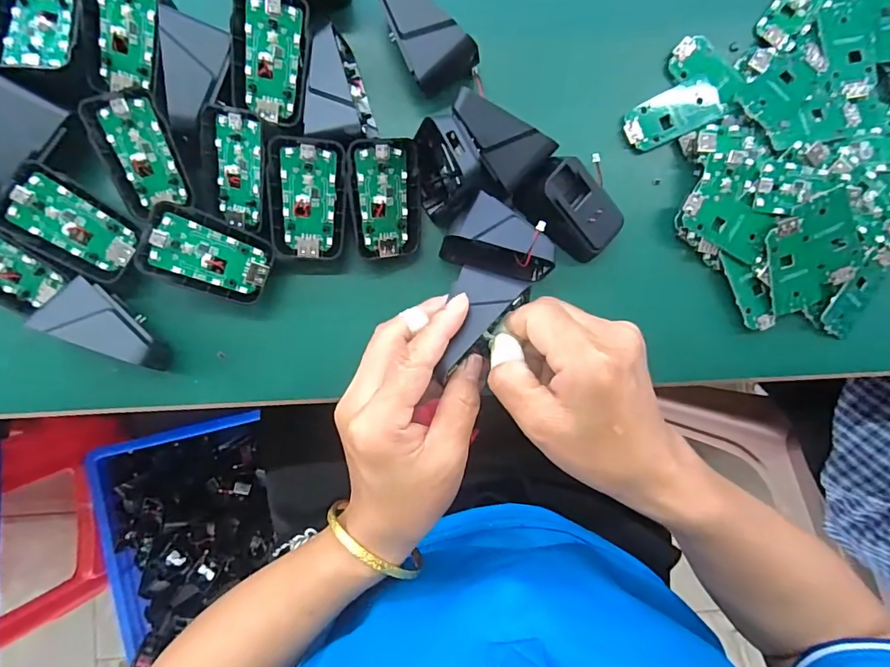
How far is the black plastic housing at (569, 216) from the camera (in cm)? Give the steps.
Edges: (535, 172), (608, 244)
Real size ≈ 6.6 cm
Size in pixels = √((608 − 535)² + (244 − 172)²) = 103 px
Focal length ≈ 480 px
Depth = focal length × real size ÷ size in pixels = 480 × 6.6 ÷ 103 = 30.8 cm
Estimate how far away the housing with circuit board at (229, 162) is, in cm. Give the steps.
Edges: (232, 107), (234, 227)
Real size ≈ 7.5 cm
Size in pixels = √((234 − 232)² + (227 − 107)²) = 120 px
Depth = focal length × real size ÷ size in pixels = 480 × 7.5 ÷ 120 = 30.0 cm
